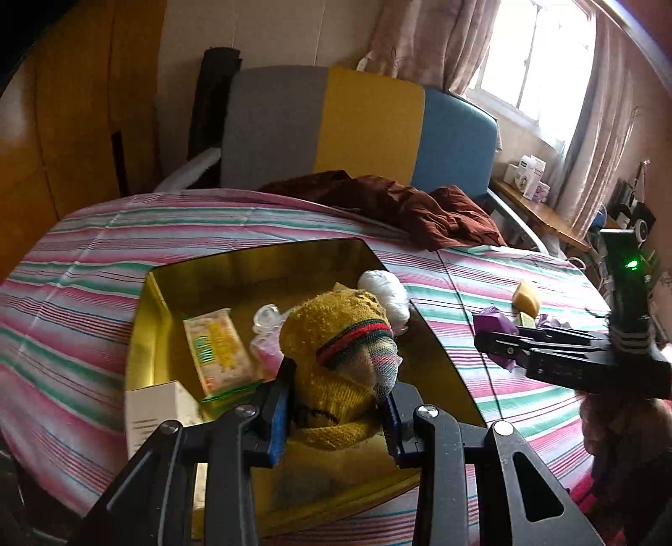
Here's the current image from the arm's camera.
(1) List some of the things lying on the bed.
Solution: gold box, yellow knitted item, snack packet, brown cloth
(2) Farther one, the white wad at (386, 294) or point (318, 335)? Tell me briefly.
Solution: The white wad at (386, 294) is more distant.
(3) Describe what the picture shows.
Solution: A black gripper reaches toward a yellow knitted item in a gold box on a striped bed, with another gripper at the right and a sunlit window behind.
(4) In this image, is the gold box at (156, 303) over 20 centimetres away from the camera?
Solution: yep
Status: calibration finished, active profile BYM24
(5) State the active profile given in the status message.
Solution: BYM24
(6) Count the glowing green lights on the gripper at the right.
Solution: There is one glowing green light.
